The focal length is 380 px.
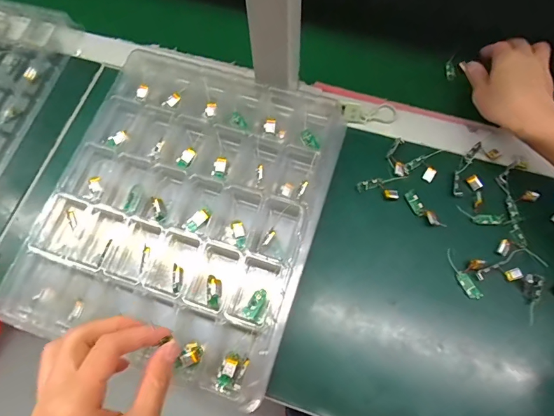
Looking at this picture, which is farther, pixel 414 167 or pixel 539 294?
pixel 414 167

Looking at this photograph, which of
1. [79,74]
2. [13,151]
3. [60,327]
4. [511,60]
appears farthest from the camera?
[79,74]

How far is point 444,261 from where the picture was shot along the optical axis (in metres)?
0.372

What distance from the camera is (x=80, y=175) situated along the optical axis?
0.376 m

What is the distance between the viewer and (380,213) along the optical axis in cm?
39.8

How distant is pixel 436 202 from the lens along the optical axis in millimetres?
393

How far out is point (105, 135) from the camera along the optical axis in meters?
0.392

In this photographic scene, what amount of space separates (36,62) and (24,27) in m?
0.053

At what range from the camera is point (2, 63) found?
1.585ft

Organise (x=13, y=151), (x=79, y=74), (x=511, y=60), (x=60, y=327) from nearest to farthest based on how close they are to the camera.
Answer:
(x=60, y=327)
(x=511, y=60)
(x=13, y=151)
(x=79, y=74)

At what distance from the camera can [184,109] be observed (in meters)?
0.418

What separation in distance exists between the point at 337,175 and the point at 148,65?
23.7 cm

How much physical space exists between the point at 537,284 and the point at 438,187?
0.425ft

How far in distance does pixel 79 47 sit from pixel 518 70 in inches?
20.36

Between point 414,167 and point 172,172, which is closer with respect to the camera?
point 172,172

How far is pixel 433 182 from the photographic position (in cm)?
40.2

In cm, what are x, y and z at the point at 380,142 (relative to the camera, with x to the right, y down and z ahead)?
(11.7, -7.4, 42.6)

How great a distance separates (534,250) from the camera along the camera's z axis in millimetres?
362

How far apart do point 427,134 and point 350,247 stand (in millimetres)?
161

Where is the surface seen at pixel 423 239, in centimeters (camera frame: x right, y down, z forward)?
(15.0, 3.2, 38.3)

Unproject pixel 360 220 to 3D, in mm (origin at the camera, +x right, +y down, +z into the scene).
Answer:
(89, 14, 400)
